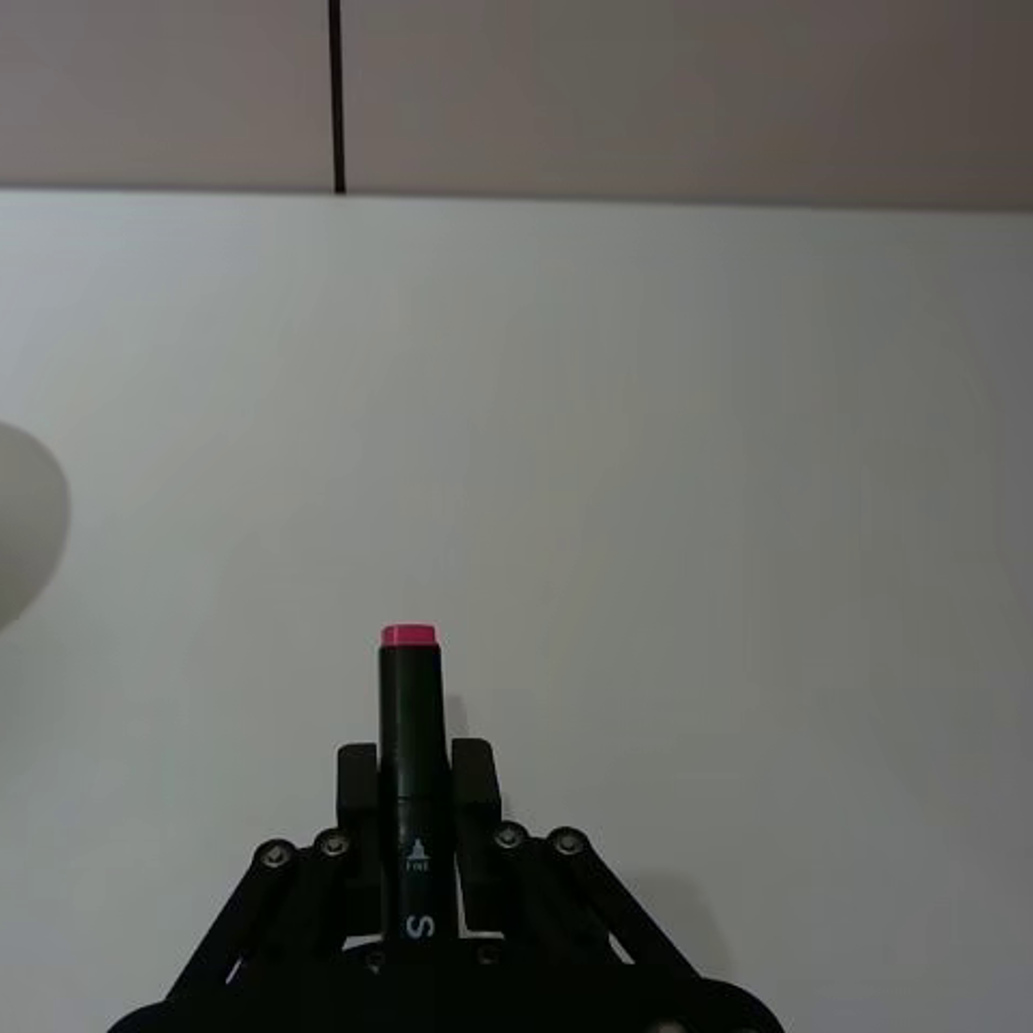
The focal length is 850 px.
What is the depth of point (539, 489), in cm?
30.7
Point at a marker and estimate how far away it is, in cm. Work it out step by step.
Location: (414, 769)
Edge pixels: (379, 783), (448, 780)
Size in the image = sqrt((448 - 379)**2 + (783 - 780)**2) = 69 px
Real size ~ 1.3 cm
Depth = focal length * real size / size in the image = 850 * 1.3 / 69 = 16.0 cm
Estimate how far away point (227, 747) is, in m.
0.26
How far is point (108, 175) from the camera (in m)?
0.36
